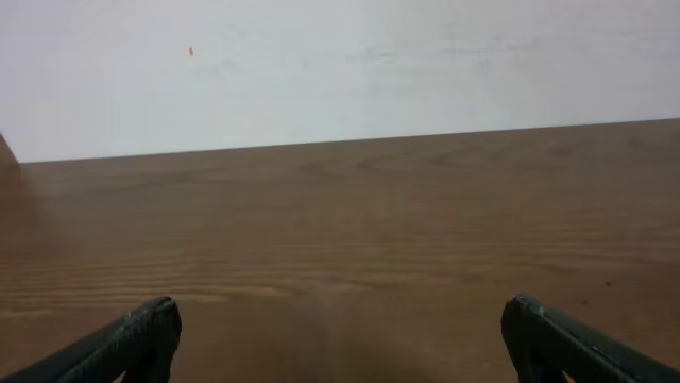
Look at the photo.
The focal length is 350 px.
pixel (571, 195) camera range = 43.6 cm
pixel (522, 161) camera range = 52.0 cm
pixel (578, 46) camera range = 55.1 cm
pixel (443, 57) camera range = 55.0 cm
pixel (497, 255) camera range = 34.9 cm
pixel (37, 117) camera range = 56.7 cm
